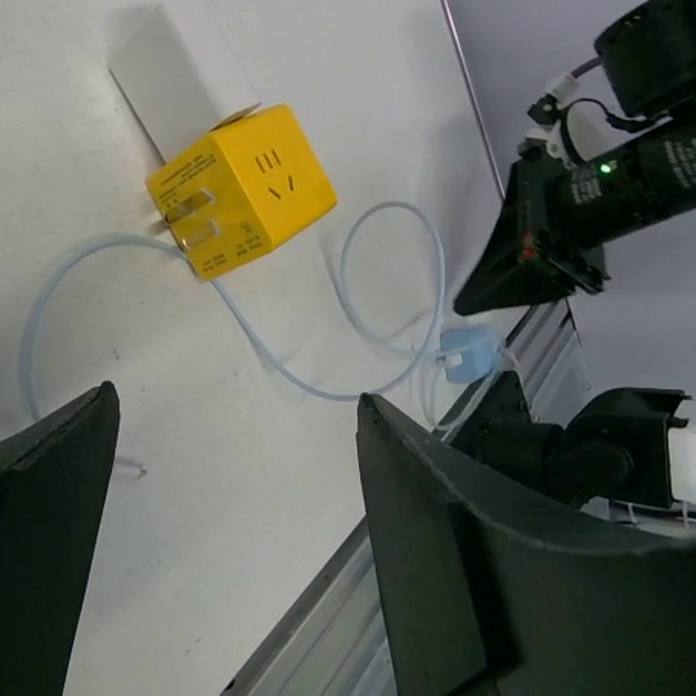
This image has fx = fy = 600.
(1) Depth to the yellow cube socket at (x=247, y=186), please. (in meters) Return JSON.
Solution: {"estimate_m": 0.268}
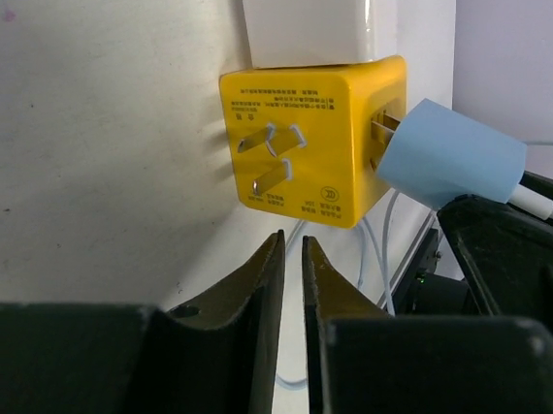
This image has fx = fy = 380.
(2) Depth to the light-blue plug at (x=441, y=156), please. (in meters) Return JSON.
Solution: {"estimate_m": 0.123}
